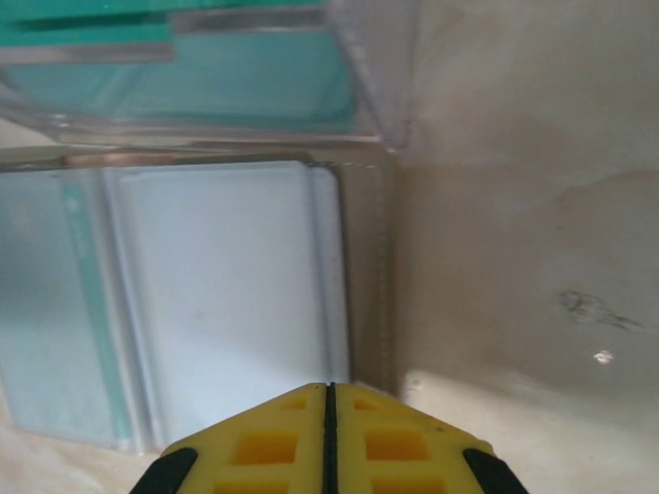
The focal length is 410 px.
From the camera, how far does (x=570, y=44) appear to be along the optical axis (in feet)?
0.248

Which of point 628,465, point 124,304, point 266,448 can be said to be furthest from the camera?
point 124,304

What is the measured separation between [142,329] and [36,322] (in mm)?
46

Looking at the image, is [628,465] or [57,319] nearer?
[628,465]

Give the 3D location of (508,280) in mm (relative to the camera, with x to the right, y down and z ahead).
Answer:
(40, 7, 91)

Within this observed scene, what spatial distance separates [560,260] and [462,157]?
0.030 meters

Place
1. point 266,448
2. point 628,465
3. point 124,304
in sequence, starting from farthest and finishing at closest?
point 124,304
point 628,465
point 266,448

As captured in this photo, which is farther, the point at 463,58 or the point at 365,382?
the point at 365,382

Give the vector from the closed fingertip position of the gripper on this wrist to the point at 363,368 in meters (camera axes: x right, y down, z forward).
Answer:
(0.008, -0.006, 0.009)

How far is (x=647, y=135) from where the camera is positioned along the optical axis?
0.076 meters

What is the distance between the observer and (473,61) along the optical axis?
8.1 cm

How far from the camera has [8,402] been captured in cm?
15.3

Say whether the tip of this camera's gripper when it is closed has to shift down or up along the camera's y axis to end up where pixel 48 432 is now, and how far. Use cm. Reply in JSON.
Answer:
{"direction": "down", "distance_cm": 3.3}

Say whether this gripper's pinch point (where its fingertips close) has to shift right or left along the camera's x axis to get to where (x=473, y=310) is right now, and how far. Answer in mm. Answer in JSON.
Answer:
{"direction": "right", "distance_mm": 33}

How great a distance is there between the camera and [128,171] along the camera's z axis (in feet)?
0.351

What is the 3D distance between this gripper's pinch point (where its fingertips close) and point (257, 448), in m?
0.025

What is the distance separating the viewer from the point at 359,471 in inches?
2.28

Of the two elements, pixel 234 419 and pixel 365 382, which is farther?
pixel 365 382

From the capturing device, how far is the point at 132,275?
114 millimetres

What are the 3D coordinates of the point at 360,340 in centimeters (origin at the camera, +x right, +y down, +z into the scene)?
(0.8, 2.2, 10.0)

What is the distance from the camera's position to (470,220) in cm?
9.0

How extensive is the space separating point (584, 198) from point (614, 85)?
0.021m

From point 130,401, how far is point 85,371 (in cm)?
1.9

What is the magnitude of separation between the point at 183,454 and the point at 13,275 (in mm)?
110

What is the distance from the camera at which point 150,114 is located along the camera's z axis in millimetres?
99

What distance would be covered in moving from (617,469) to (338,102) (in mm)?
105

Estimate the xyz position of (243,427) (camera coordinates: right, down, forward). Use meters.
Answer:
(-0.015, 0.031, 0.071)
